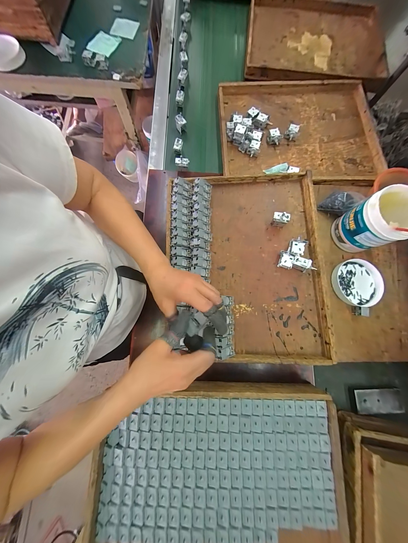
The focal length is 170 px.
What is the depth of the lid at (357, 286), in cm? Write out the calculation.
Endpoints: (331, 283), (384, 283)
Physical span ≈ 14.3 cm
Span in the image = 384 - 331 = 53 px
Distance from the camera = focal length × physical span / span in the image = 170 × 14.3 / 53 = 45.9 cm
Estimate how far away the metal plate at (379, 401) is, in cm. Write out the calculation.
Endpoints: (355, 401), (402, 399)
Physical span ≈ 12.0 cm
Span in the image = √((402 - 355)² + (401 - 399)²) = 47 px
Distance from the camera = focal length × physical span / span in the image = 170 × 12.0 / 47 = 43.4 cm
